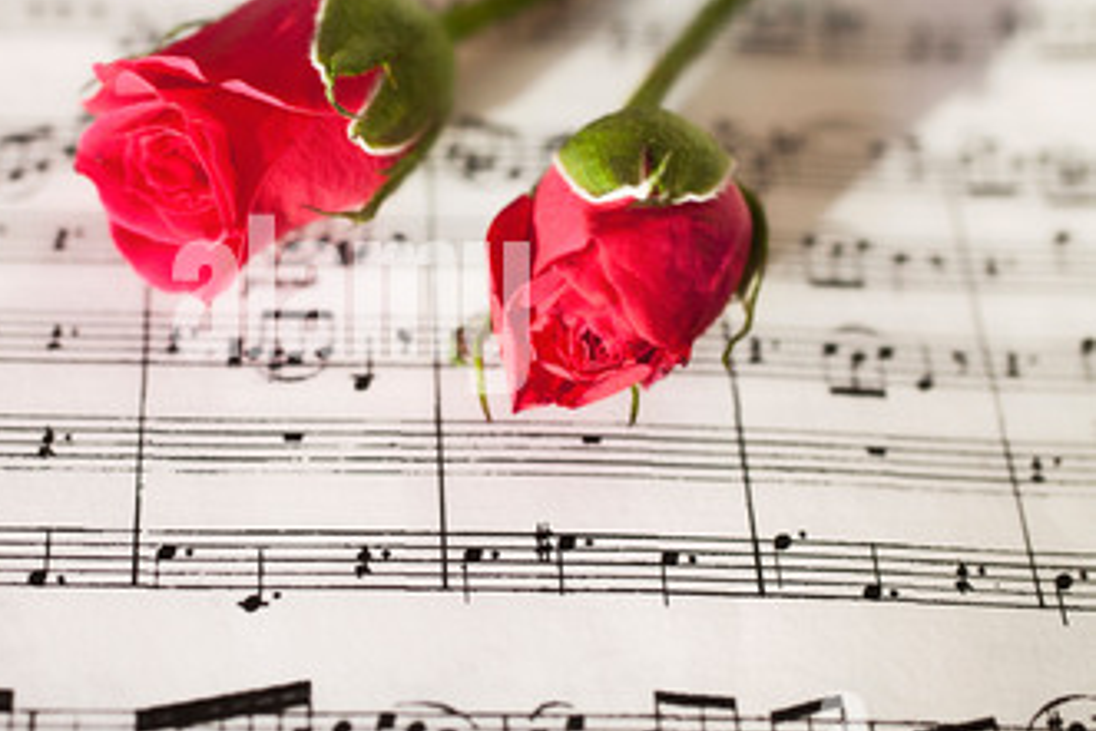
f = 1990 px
<question>For the log: distance between the green sepal located at [753, 269] and the pink rose located at [246, 130] (cm)?</question>
<answer>5.0 centimetres</answer>
